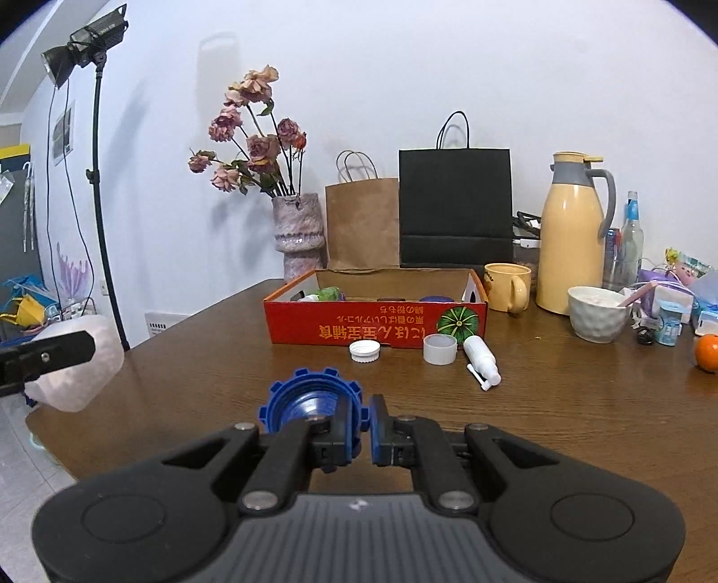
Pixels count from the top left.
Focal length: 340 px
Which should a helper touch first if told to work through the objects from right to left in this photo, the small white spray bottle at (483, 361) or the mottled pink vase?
The small white spray bottle.
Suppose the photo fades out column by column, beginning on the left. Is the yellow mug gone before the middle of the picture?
No.
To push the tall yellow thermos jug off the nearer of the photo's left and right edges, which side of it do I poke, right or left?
Left.
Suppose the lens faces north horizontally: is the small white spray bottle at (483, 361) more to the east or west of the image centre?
East.
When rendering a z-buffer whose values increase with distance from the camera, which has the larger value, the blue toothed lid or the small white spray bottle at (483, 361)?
The small white spray bottle.
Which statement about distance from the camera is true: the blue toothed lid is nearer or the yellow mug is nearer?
The blue toothed lid is nearer.
